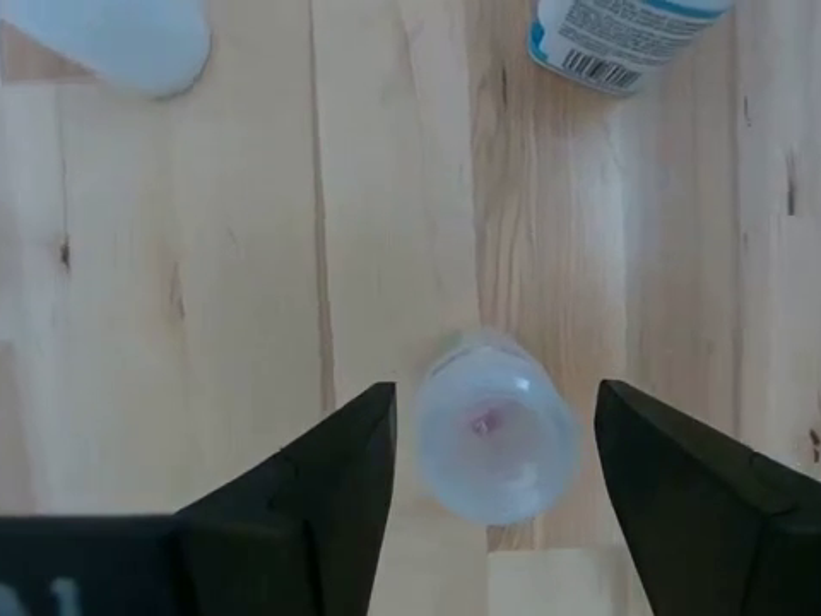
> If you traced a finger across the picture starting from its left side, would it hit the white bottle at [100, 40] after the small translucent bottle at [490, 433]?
no
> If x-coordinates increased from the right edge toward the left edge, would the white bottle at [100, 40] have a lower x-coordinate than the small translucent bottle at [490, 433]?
no
